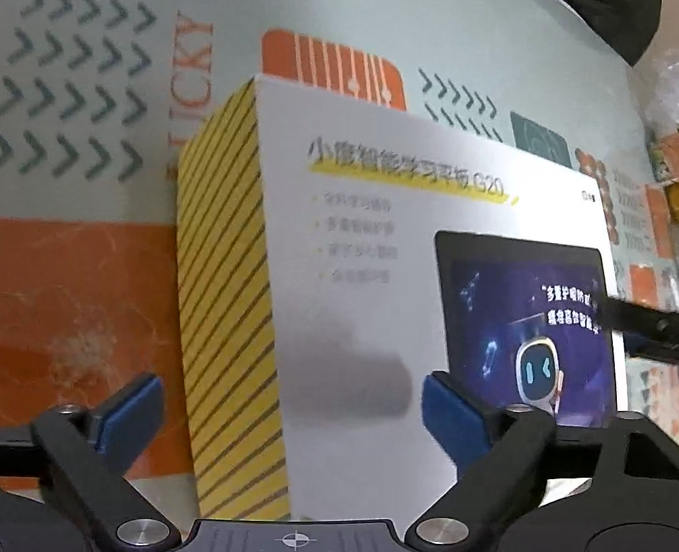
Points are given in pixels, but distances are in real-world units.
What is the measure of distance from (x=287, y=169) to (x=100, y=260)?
0.280 feet

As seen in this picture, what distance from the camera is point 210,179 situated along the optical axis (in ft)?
0.563

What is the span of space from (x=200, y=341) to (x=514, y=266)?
130 millimetres

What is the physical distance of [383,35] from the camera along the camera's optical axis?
307 millimetres

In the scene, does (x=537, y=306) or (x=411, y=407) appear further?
(x=537, y=306)

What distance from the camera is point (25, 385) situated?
15.2 centimetres

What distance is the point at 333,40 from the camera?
27.8 centimetres

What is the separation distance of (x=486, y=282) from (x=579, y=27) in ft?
1.915

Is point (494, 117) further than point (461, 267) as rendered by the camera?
Yes

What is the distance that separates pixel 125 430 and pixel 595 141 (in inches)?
21.74

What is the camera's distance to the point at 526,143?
395 millimetres

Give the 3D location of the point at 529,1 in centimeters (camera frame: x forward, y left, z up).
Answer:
(48.5, -22.2, 30.8)

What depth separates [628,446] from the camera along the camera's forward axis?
0.262 ft

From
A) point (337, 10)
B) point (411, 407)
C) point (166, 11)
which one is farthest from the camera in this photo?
point (337, 10)

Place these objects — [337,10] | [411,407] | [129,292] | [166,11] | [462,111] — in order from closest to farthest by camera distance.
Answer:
1. [411,407]
2. [129,292]
3. [166,11]
4. [337,10]
5. [462,111]

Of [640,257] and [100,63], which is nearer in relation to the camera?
[100,63]

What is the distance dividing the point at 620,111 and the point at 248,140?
2.112 ft

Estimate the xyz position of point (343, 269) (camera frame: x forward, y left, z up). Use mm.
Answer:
(150, -1, 2)

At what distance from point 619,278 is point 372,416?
0.427 meters

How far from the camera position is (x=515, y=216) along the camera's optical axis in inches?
8.26

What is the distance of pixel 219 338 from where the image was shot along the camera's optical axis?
0.161 m

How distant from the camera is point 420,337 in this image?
0.162m

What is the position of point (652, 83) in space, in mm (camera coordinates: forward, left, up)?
(667, -517, 307)
